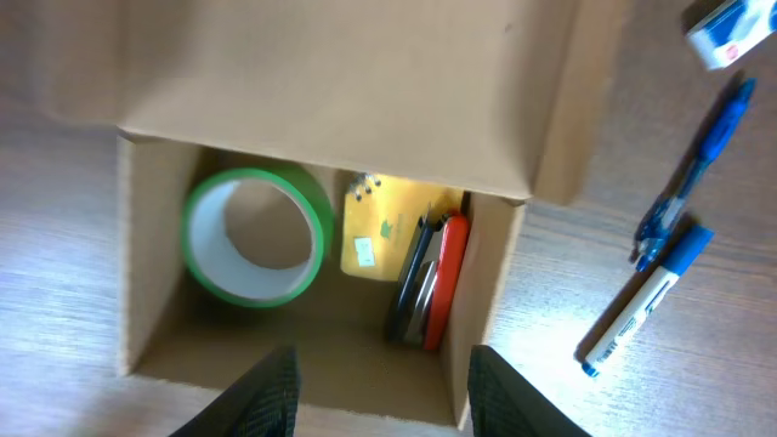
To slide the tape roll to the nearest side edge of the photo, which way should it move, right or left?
left
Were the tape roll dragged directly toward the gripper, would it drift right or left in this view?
right
